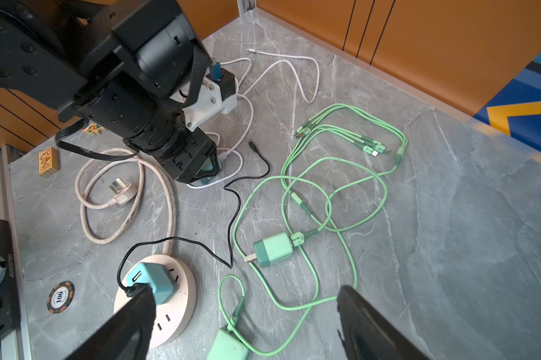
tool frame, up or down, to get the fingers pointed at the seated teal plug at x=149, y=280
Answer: It's down.
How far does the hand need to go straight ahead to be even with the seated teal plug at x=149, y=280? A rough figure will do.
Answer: That'd be 0.09m.
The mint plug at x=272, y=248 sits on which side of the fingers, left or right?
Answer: For the mint plug at x=272, y=248, it's right.
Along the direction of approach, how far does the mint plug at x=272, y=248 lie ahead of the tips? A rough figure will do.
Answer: Looks like 0.13m.
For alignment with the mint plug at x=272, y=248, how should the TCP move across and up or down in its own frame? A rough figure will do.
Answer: It's 0.03m to the right and 0.10m down.
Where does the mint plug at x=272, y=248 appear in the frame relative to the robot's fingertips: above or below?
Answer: The mint plug at x=272, y=248 appears above the robot's fingertips in the frame.
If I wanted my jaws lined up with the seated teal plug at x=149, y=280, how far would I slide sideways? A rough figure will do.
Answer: Around 0.11m to the left.
